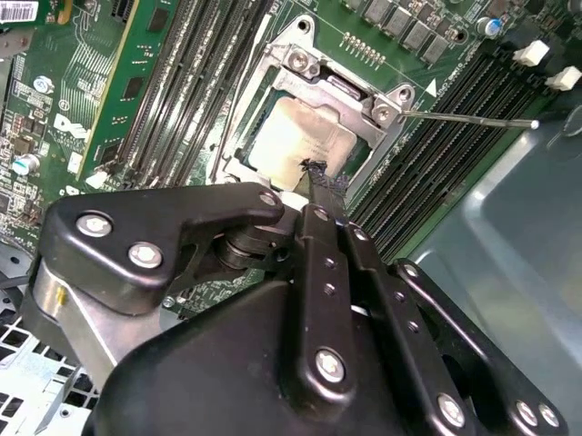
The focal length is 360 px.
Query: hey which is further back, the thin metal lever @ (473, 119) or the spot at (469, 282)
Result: The spot at (469, 282)
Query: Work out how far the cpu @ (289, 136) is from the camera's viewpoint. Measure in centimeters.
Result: 17.2 centimeters
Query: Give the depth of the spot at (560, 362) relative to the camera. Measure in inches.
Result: 4.7 inches
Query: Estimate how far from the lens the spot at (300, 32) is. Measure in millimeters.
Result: 156 millimeters
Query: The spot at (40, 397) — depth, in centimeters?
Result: 21.9 centimeters
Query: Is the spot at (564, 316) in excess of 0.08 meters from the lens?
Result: Yes
